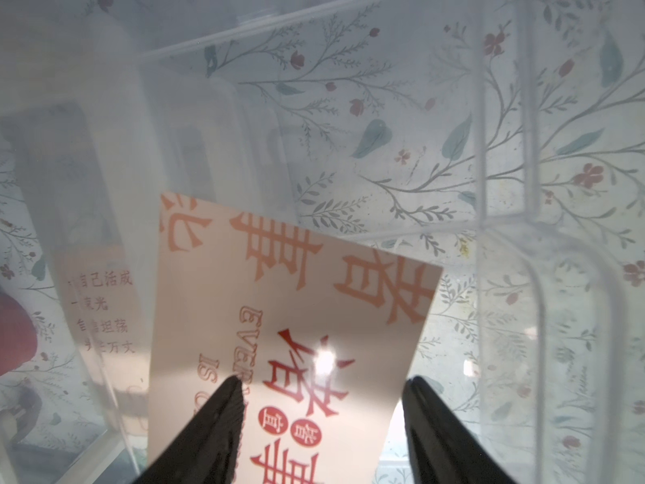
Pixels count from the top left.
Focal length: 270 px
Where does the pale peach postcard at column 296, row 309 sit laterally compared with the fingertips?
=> left by 1.1 cm
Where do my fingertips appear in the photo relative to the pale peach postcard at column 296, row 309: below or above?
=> below
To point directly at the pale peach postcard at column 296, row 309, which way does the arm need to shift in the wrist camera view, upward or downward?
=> up
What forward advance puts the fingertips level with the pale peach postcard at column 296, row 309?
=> 1.1 cm
